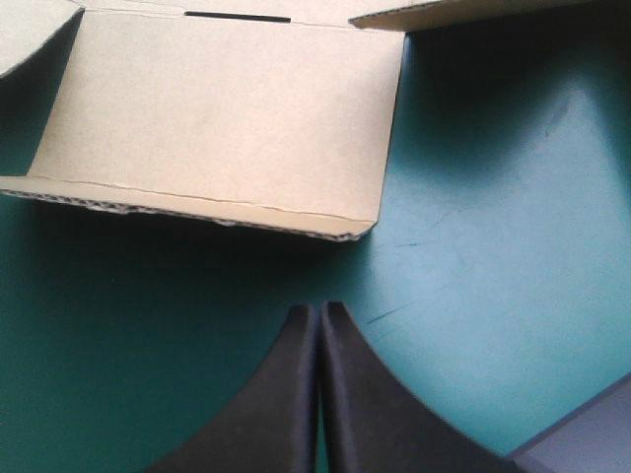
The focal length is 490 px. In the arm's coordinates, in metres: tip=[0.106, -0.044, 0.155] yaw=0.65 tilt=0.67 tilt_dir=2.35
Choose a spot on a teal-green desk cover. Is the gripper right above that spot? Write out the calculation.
Teal-green desk cover: at (487, 286)
Going straight down, the gripper lands at: (337, 348)
Error right in the image ≈ 0.064 m
Error up in the image ≈ 0.023 m
Image right, in the arm's axes = (cos(yaw), sin(yaw)) = (cos(0.65), sin(0.65)) = (0.796, 0.605)
Image up, in the arm's axes = (-sin(yaw), cos(yaw)) = (-0.605, 0.796)
Move = error right × image right + error up × image up = 0.064 × (0.796, 0.605) + 0.023 × (-0.605, 0.796) = (0.037, 0.057) m
New position = tip + move = (0.106, -0.044) + (0.037, 0.057) = (0.143, 0.013) m
Length of the move = √(0.037² + 0.057²) = 0.068 m
Lined up (within 0.02 m)? 0.068 ≥ 0.02, so no
